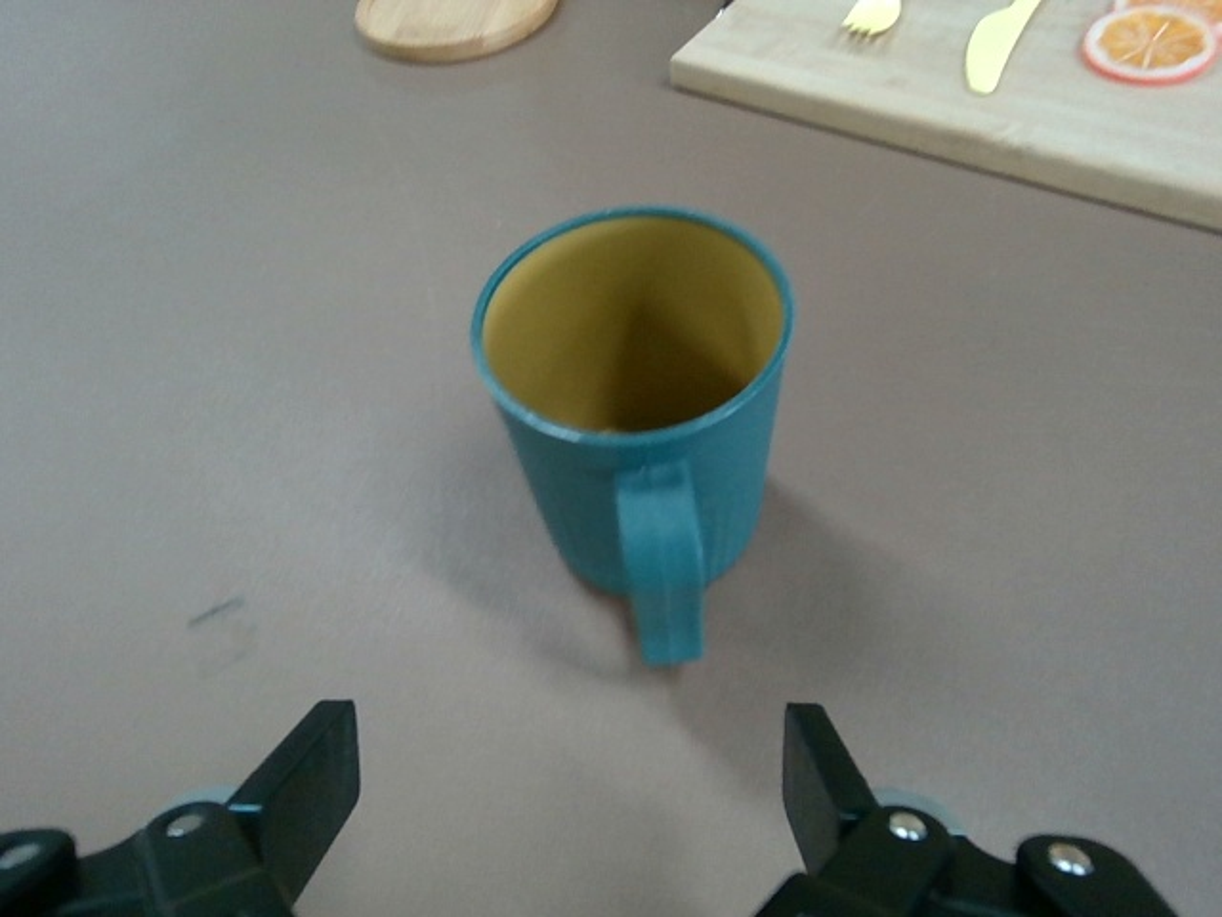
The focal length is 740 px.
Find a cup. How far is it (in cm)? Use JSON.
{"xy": [631, 333], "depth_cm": 24.7}
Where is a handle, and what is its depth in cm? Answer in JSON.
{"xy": [655, 501], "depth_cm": 17.1}
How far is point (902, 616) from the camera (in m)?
0.237
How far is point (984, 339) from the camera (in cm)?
29.8
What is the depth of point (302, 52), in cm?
49.9
